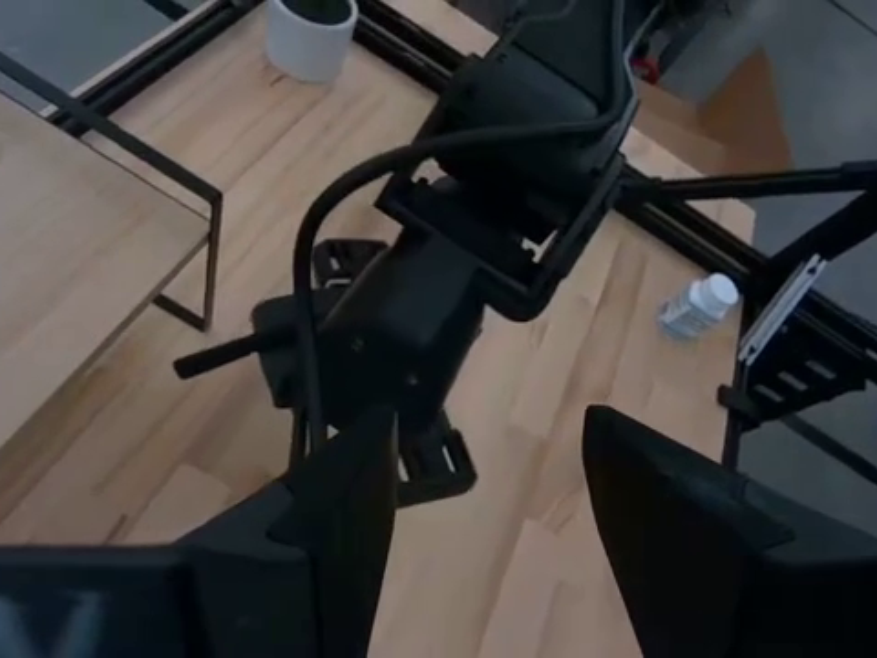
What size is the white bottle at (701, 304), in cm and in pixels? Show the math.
True span ≈ 9.1 cm
Opposite edges: (667, 332), (732, 281)
Apparent span = √((732 - 667)² + (332 - 281)²) = 83 px
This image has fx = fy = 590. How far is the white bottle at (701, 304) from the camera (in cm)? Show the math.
Distance = focal length × true span / apparent span = 590 × 9.1 / 83 = 64.7 cm
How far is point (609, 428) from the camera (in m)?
0.094
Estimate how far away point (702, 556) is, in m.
0.068
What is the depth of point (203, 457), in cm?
45.7
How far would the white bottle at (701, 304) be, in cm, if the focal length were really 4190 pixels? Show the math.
Distance = focal length × true span / apparent span = 4190 × 9.1 / 83 = 459.4 cm
